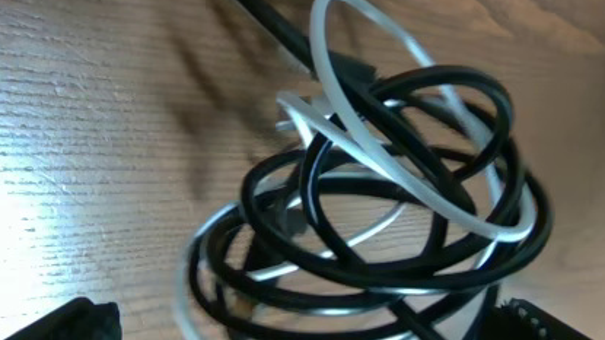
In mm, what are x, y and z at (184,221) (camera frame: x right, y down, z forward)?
(-51, 22, 206)

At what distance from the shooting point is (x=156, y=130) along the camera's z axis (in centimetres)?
17.9

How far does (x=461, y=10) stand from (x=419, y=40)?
0.030 metres

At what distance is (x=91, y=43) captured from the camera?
0.498 ft

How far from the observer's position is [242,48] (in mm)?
183

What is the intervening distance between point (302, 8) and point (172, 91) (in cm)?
6.2

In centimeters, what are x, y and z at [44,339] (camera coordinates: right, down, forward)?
(-4.2, 2.8, 7.8)

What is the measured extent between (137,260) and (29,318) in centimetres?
4.5

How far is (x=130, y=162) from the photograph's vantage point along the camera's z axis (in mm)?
179

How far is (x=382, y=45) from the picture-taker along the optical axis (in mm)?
222

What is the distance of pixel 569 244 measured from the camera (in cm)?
49.3

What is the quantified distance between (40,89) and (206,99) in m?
0.058

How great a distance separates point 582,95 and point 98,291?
1.158ft

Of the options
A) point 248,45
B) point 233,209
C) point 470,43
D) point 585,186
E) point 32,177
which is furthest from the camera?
point 585,186

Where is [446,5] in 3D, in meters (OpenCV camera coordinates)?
(0.072, -0.082, 0.233)

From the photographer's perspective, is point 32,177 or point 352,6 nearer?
point 32,177

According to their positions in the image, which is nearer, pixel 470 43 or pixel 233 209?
pixel 233 209

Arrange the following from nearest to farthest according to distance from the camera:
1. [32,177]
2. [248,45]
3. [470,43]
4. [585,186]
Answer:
[32,177], [248,45], [470,43], [585,186]

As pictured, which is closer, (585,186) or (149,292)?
(149,292)

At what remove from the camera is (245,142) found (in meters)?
0.204

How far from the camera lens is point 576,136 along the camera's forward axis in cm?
38.3

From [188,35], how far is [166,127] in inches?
1.41

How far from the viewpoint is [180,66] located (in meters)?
0.172
